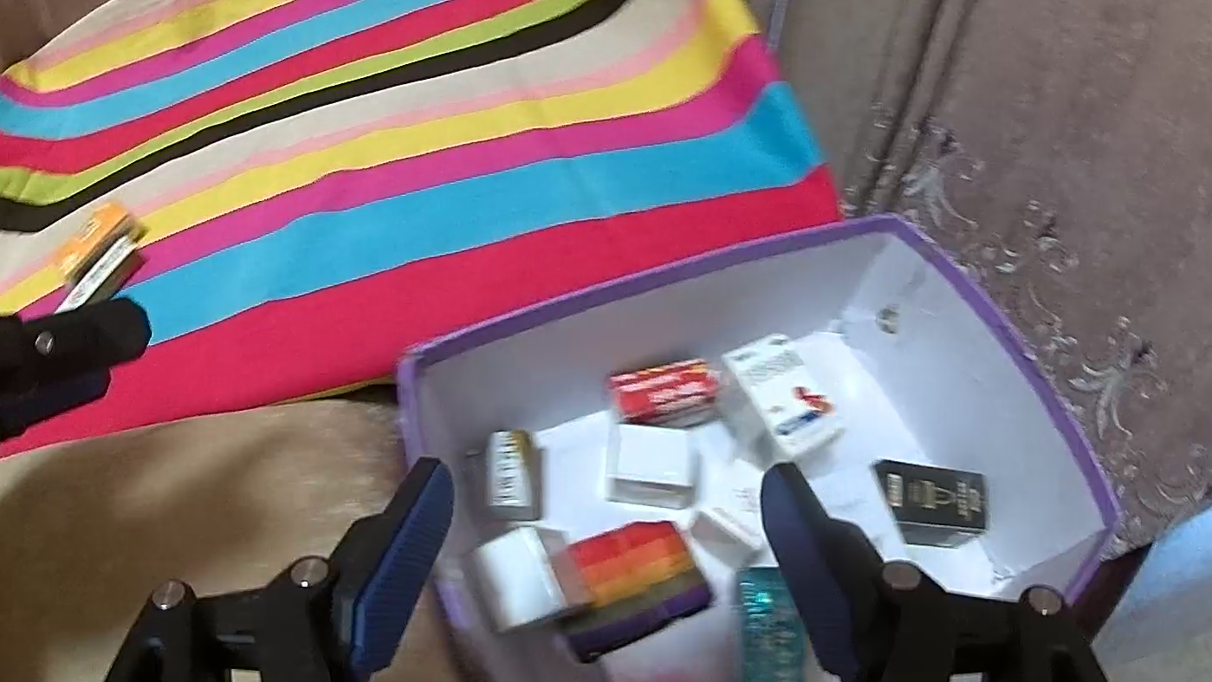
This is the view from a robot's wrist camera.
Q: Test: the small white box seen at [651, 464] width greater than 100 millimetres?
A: Nope.
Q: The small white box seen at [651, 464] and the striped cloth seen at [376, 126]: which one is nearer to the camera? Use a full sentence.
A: Of the small white box seen at [651, 464] and the striped cloth seen at [376, 126], the one in front from the camera's view is the small white box.
